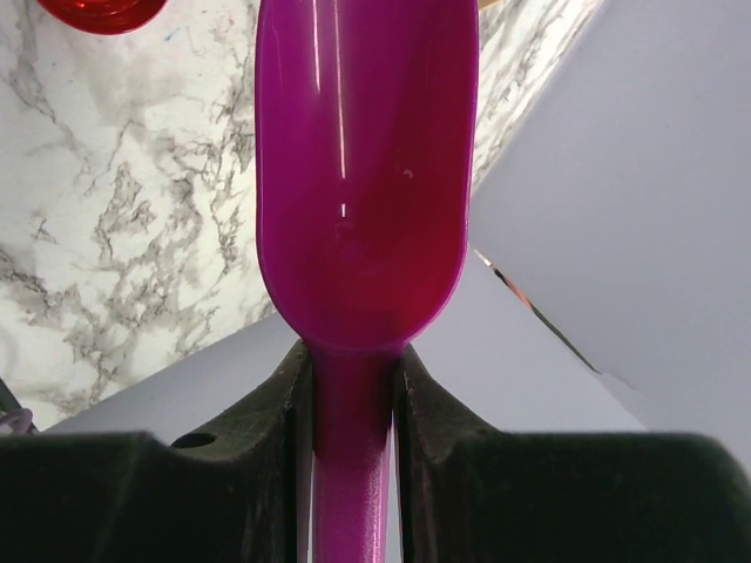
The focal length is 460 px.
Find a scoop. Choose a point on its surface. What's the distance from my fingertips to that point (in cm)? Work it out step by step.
Where the fingertips would meet: pixel (361, 345), depth ≈ 14.9 cm
Scoop: pixel (366, 85), depth ≈ 12.1 cm
Forward = object depth − fingertip depth = 12.1 − 14.9 = -2.8 cm
Right of the fingertips ≈ 0.3 cm
Down from the fingertips ≈ -7.2 cm
Total distance = √(forward² + right² + down²) = √((-2.8)² + 0.3² + (-7.2)²) = 7.7 cm
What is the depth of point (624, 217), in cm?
69.9
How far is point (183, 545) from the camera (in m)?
0.046
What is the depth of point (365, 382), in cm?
12.5
